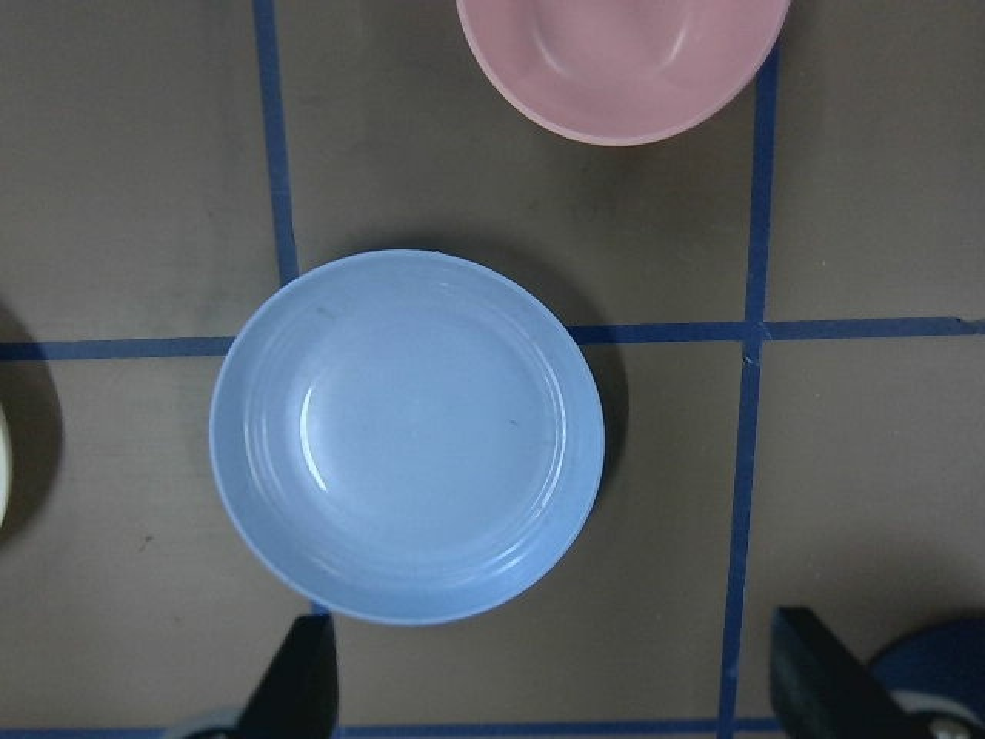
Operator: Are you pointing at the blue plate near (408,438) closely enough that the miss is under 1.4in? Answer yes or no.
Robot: no
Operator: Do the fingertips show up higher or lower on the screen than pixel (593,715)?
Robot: higher
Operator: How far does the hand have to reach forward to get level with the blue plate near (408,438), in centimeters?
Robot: 22.7cm
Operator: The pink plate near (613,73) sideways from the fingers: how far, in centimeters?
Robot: 4.3cm to the right
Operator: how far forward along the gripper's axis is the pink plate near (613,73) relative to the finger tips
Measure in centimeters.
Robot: 19.2cm
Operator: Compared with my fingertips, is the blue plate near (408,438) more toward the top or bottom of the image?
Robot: top
